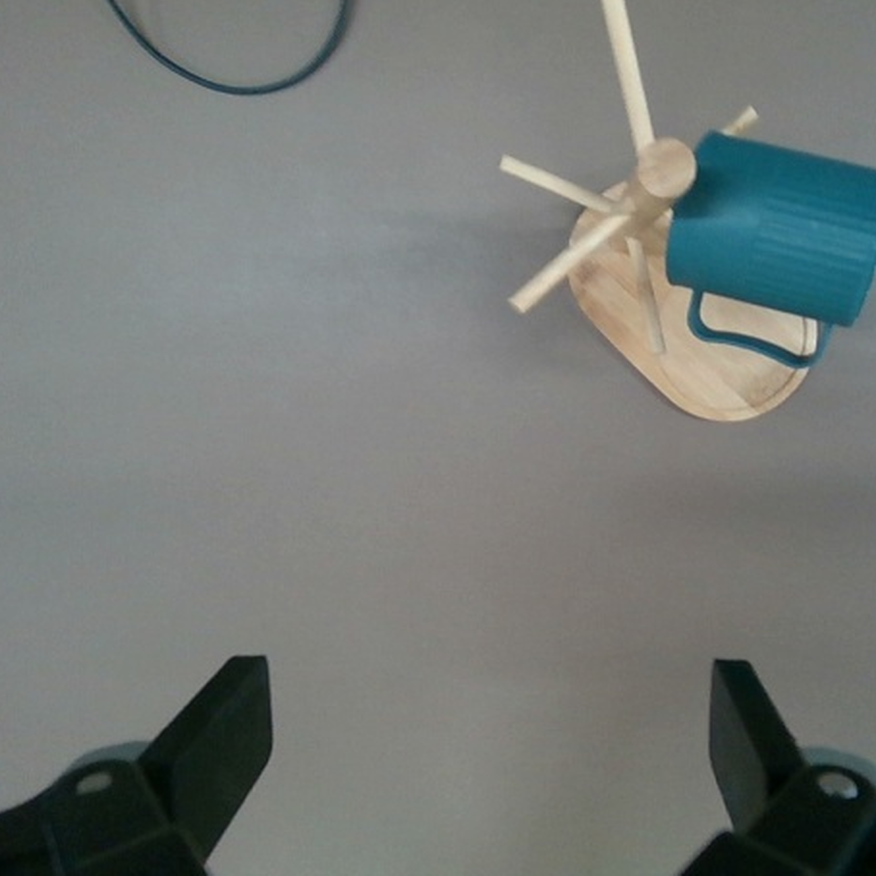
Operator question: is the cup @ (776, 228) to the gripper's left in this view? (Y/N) N
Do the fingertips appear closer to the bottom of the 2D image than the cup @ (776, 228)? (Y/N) Y
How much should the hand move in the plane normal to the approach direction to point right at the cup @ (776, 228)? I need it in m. 0.122 metres to the right; 0.136 metres up
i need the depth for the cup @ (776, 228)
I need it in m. About 0.350 metres
